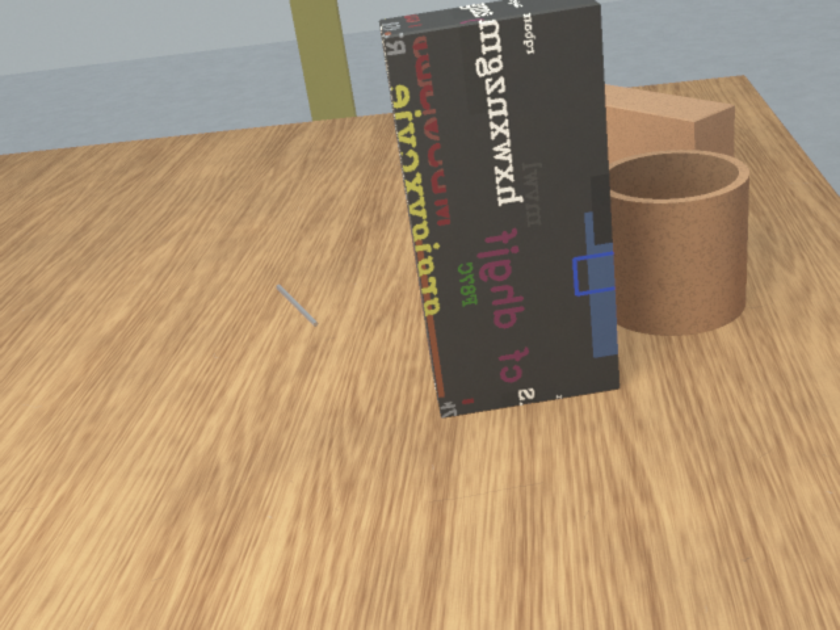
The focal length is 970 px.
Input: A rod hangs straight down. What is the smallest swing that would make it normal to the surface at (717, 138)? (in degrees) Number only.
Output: 90
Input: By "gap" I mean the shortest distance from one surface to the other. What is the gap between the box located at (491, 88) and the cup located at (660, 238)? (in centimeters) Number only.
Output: 2.3
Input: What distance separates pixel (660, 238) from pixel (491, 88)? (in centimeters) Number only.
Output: 12.1
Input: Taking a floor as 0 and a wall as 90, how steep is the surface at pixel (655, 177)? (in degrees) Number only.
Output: 90
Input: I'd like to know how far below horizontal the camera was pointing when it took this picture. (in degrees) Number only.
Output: 27
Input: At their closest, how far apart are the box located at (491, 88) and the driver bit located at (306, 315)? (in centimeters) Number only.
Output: 9.1
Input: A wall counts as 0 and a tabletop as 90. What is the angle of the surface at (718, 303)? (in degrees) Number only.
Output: 1
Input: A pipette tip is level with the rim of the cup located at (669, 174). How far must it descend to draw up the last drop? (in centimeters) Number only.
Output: 6.4
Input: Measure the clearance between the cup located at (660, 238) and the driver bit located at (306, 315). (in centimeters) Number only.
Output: 14.7
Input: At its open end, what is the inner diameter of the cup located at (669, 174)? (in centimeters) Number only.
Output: 6.1
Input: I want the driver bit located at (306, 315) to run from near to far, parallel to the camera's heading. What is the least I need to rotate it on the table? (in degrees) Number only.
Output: 23
